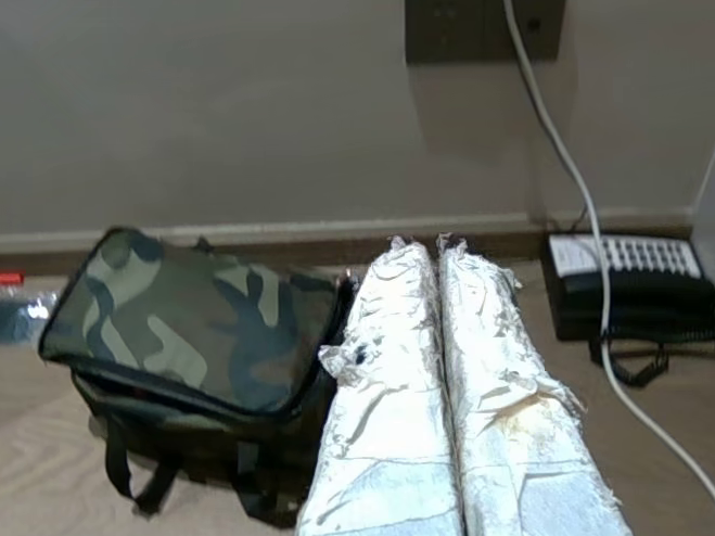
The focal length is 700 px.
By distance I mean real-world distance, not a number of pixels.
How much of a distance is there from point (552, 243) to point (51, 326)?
0.667 m

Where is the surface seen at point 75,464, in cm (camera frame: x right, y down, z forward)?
(-35.0, 24.5, 86.2)

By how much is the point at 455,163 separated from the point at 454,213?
88 mm

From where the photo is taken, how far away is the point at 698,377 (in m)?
0.887

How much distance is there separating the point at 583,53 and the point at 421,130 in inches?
8.46

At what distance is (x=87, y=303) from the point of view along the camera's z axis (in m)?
0.808

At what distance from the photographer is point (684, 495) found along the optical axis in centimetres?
77.4

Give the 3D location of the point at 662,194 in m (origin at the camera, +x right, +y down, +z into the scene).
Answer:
(0.432, -0.103, 0.988)

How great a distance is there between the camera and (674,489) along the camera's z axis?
0.780m

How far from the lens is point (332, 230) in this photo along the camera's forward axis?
1.034 m

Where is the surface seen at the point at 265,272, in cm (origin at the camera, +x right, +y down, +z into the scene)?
(-10.7, 0.7, 82.4)

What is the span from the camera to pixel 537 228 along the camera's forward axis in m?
1.020

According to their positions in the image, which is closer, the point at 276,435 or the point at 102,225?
the point at 276,435

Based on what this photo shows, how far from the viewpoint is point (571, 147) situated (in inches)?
36.67

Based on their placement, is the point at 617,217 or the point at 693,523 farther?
the point at 617,217

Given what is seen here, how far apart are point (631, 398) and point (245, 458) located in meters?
0.487

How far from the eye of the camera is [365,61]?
0.848 meters

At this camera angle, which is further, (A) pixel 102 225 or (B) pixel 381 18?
(A) pixel 102 225

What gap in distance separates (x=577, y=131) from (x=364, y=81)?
11.26 inches

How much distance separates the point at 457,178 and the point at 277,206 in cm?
25.9

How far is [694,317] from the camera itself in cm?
90.1
